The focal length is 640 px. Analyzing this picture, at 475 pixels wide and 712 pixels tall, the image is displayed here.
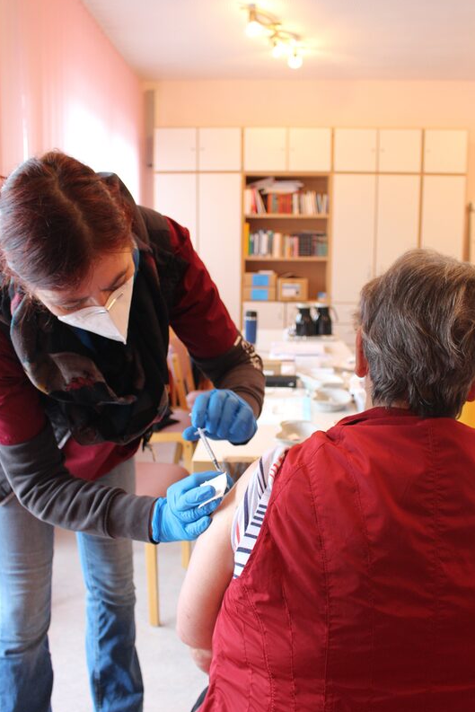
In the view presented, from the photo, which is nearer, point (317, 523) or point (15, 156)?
point (317, 523)

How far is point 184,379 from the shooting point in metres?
3.98

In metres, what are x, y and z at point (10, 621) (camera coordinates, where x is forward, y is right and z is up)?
(1.30, -0.47, -0.54)

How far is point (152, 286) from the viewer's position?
1283 millimetres

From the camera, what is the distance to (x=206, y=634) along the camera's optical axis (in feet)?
3.34

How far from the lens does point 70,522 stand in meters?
1.17

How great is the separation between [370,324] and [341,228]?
17.1 ft

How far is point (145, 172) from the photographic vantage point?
6370 mm

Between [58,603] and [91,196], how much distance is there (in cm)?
190

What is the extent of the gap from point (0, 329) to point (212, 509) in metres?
0.52

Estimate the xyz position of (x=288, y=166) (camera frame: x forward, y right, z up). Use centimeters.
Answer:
(584, 47, 173)

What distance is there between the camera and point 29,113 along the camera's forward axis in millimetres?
3406

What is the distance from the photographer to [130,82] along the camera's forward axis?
5740 mm

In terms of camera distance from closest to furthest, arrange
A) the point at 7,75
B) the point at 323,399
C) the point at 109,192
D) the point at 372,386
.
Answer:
the point at 372,386 → the point at 109,192 → the point at 323,399 → the point at 7,75

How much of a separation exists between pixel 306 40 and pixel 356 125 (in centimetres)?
131

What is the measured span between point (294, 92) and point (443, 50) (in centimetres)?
145

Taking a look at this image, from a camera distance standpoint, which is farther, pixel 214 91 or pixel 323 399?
pixel 214 91

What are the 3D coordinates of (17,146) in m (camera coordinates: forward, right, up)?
(3.26, -1.12, 1.06)

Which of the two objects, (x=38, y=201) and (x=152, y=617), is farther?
(x=152, y=617)

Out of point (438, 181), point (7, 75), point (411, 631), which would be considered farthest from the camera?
point (438, 181)

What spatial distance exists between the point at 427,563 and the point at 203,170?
555 cm

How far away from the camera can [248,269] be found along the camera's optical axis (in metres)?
6.38

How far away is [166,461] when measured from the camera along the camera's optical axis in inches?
165
